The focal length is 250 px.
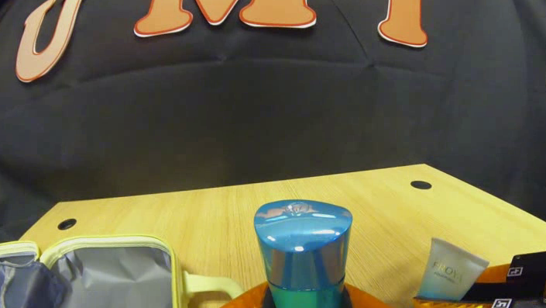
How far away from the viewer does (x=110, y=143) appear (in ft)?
1.54

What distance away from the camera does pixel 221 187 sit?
56.2cm

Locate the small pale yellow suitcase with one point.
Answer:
[77,297]

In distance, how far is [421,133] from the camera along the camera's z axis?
1.953 feet

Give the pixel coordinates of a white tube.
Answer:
[451,270]

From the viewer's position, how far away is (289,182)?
22.39 inches

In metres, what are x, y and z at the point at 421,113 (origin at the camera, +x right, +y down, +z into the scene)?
(0.396, -0.134, 0.569)

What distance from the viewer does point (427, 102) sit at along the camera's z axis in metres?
0.56

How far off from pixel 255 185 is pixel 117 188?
35.2 cm

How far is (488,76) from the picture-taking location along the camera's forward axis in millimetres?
544

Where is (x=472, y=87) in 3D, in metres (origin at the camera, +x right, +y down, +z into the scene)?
(0.612, -0.263, 0.557)

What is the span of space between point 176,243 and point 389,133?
1.831ft

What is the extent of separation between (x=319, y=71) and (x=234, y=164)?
29.5 centimetres

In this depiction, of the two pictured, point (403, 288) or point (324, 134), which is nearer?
point (403, 288)

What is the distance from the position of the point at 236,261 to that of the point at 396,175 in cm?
45.9

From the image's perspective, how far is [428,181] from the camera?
19.93 inches

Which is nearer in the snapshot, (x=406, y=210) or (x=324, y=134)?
(x=406, y=210)

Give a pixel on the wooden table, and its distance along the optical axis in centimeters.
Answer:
(356,204), 43.2 centimeters

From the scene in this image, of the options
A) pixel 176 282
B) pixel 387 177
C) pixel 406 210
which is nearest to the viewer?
pixel 176 282

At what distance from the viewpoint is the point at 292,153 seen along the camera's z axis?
0.56m
